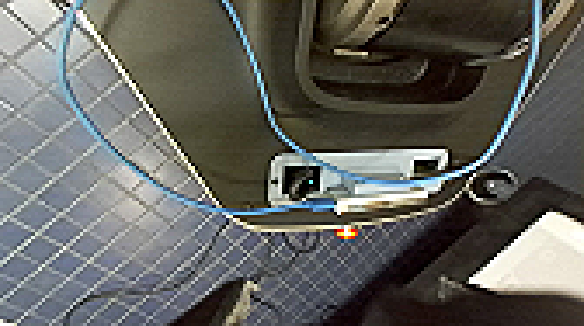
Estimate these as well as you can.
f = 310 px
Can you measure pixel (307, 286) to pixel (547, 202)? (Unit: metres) I'd say 0.648 metres.
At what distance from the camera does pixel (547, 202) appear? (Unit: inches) That's 29.9 inches.
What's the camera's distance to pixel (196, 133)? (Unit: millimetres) It's roughly 243 millimetres from the lens.
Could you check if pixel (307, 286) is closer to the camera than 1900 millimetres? yes
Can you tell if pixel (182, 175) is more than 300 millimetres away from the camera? yes
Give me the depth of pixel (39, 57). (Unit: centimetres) I'd say 44.9 centimetres.
